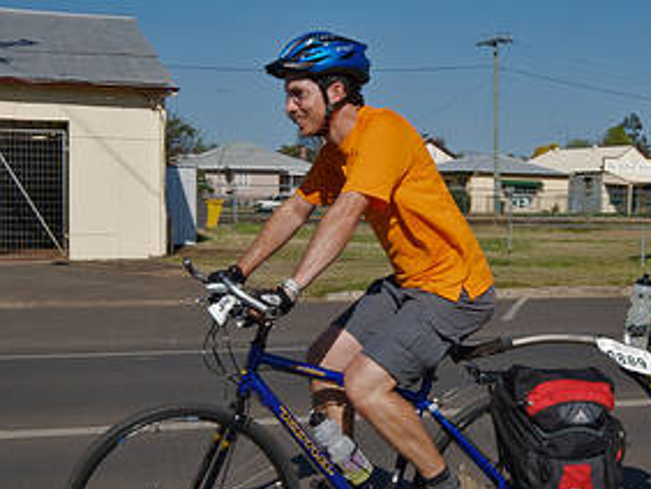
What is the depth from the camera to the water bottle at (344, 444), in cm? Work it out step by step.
Edge pixels: (311, 412), (368, 480)
Physical size parallel to the image plane ~ 32.4 cm
Size in pixels = sqrt((368 - 311)**2 + (480 - 412)**2) = 89 px
Focal length ~ 1080 px
Depth = focal length * physical size / size in pixels = 1080 * 32.4 / 89 = 393.2 cm
